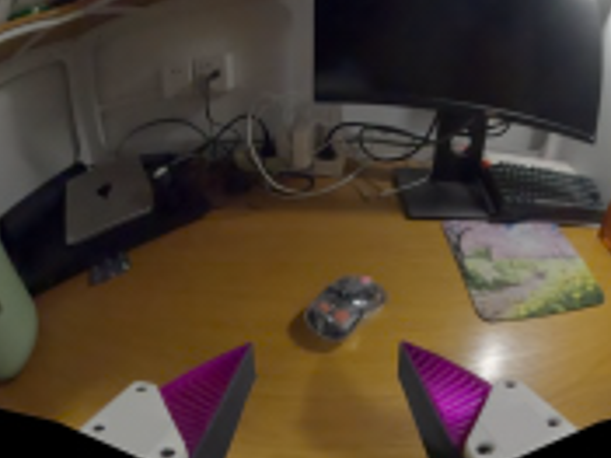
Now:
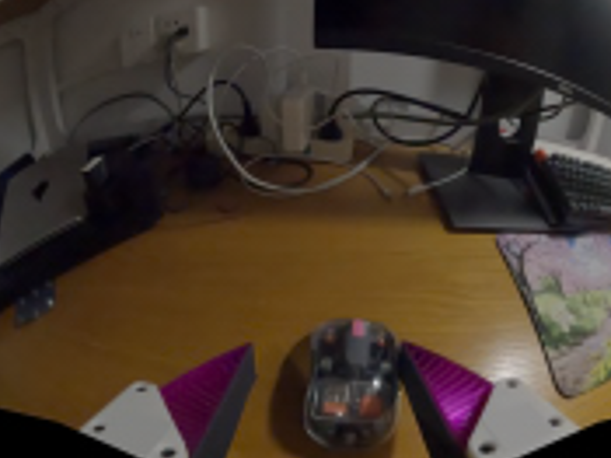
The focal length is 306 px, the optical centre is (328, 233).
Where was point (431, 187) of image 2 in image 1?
[399, 190]
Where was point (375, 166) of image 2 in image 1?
[360, 177]
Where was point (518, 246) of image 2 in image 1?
[459, 228]
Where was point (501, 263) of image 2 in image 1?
[442, 238]
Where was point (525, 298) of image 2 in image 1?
[458, 260]
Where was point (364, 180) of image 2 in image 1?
[351, 186]
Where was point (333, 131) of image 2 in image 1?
[329, 153]
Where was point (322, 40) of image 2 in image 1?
[320, 93]
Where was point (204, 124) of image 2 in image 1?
[234, 146]
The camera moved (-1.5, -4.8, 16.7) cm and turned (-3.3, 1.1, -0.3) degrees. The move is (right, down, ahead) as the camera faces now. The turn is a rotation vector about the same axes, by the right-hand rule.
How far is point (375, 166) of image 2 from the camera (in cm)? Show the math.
In image 1: (360, 177)
Lens distortion: small
Without the rotation = (360, 177) rotated by (3.3, -1.1, 0.3) degrees = (355, 159)
Parallax in x = 355 − 375 = -20 px
Pixels from centre = 355 − 328 = 27 px
Depth = (focal length × move right − pixels from centre × move ahead) ÷ parallax = (306 × (-1.5) − 27 × 16.7) ÷ (-20) = (-459 − 450.9) ÷ (-20) = -909.9 ÷ (-20) = 45.5 cm
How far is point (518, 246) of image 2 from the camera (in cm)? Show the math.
In image 1: (459, 228)
Lens distortion: too large to triangulate
Estimated depth ≈ 30.8 cm
